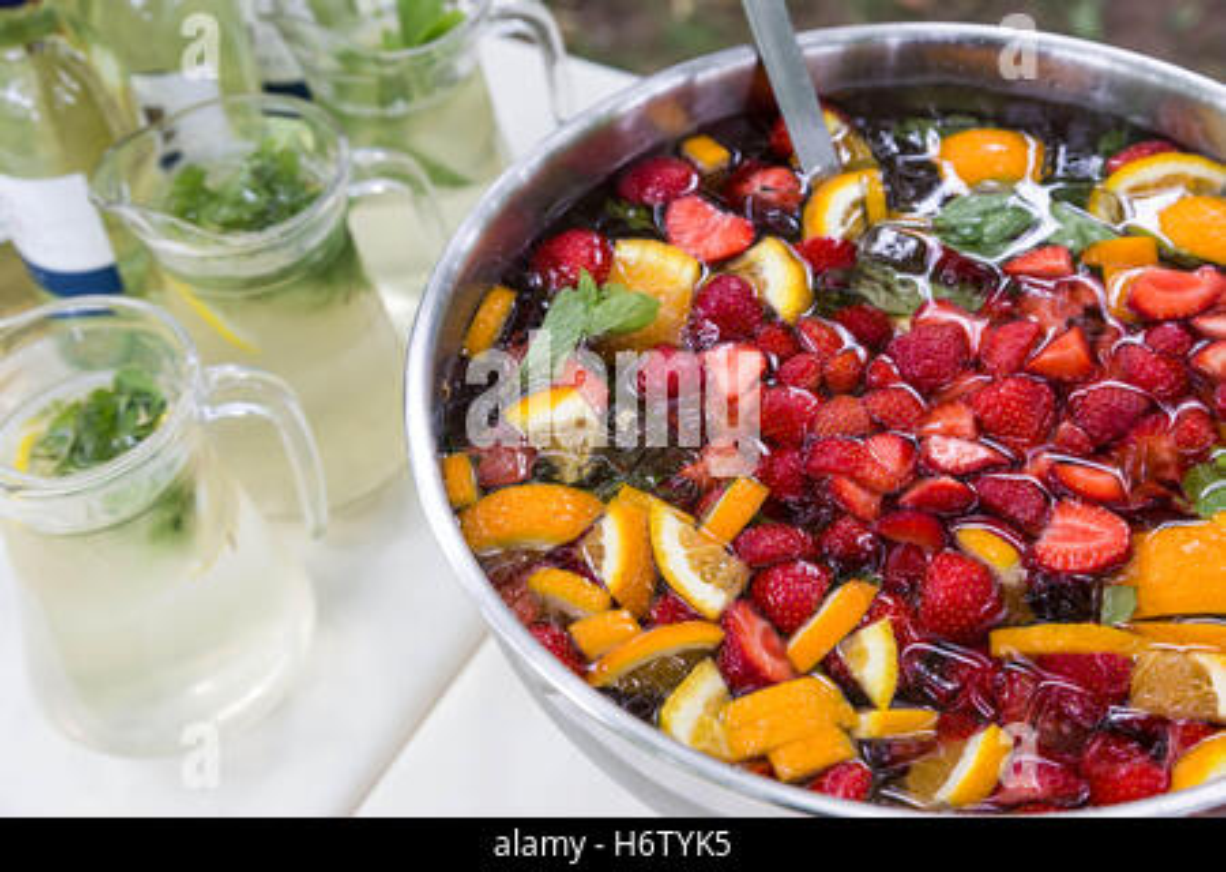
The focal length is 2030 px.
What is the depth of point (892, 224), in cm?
90.9
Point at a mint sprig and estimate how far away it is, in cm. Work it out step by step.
Position in the image: (587, 322)
Endpoints: (524, 358), (649, 295)
Apparent span = √((649 − 524)² + (358 − 295)²) = 140 px
Real span ≈ 5.9 cm
Distance from the camera = focal length × real span ÷ apparent span = 2030 × 5.9 ÷ 140 = 85.5 cm
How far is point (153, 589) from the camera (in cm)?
84.8
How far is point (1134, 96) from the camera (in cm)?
90.6
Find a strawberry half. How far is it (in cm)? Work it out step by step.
Position in the image: (1082, 538)
Endpoints: (1036, 546), (1129, 532)
Apparent span = √((1129 − 1036)² + (546 − 532)²) = 94 px
Real span ≈ 3.6 cm
Distance from the camera = focal length × real span ÷ apparent span = 2030 × 3.6 ÷ 94 = 77.7 cm
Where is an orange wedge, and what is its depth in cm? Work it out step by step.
Position in the image: (1063, 641)
Endpoints: (990, 639), (1142, 641)
Apparent span = √((1142 − 990)² + (641 − 639)²) = 152 px
Real span ≈ 5.7 cm
Distance from the camera = focal length × real span ÷ apparent span = 2030 × 5.7 ÷ 152 = 76.1 cm
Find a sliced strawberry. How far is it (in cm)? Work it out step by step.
Position in the image: (706, 230)
Endpoints: (666, 213), (750, 243)
Apparent span = √((750 − 666)² + (243 − 213)²) = 89 px
Real span ≈ 4.0 cm
Distance from the camera = focal length × real span ÷ apparent span = 2030 × 4.0 ÷ 89 = 91.2 cm
